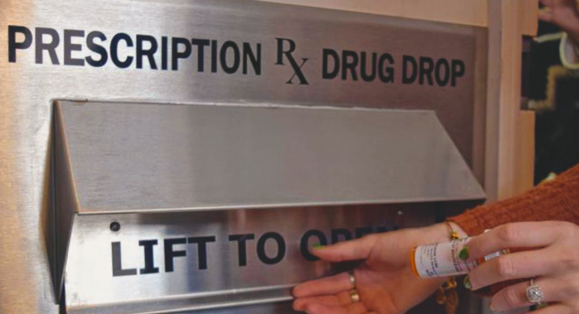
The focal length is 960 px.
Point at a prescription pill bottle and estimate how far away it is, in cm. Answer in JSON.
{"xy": [444, 260], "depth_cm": 75.4}
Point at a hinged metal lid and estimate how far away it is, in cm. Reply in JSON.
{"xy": [256, 156], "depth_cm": 78.3}
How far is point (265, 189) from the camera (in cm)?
77.1
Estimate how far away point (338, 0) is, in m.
0.849
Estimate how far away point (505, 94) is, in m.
0.914
